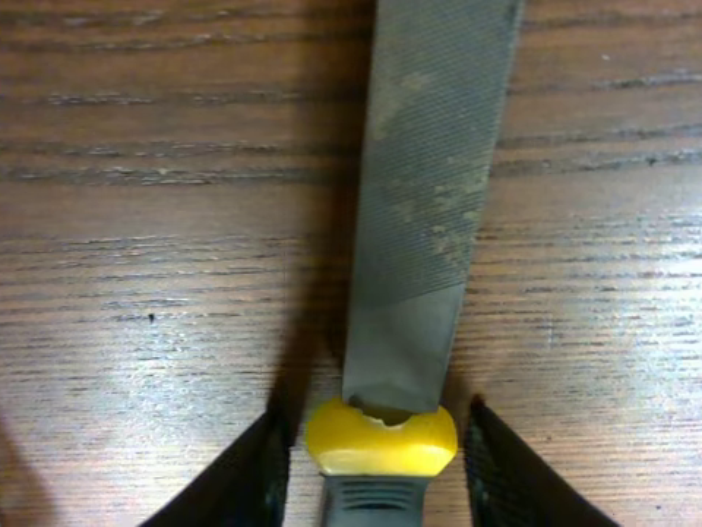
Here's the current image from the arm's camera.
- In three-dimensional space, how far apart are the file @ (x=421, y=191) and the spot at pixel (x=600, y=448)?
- 0.067 metres
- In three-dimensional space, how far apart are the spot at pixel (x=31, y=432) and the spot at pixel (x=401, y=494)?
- 0.070 metres
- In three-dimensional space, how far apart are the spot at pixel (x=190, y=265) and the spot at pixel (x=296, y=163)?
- 0.023 metres
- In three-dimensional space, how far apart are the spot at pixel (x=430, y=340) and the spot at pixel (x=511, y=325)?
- 0.016 metres
